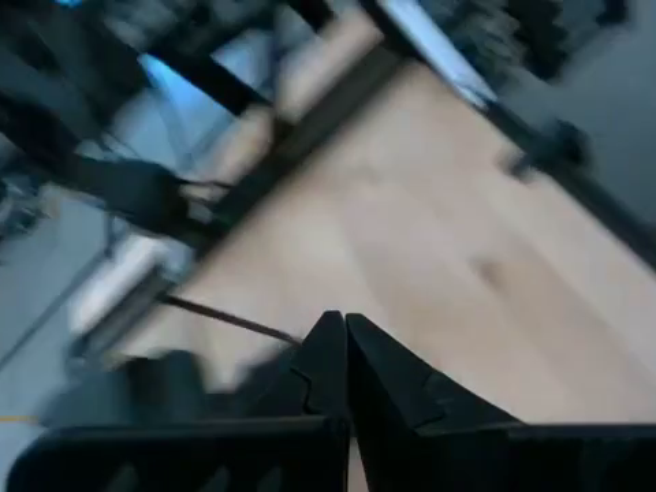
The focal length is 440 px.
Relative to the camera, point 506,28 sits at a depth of 19.6 inches.
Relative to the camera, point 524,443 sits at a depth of 1.4 inches.
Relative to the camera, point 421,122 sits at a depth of 18.8 inches.
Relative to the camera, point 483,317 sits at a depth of 14.3 inches.
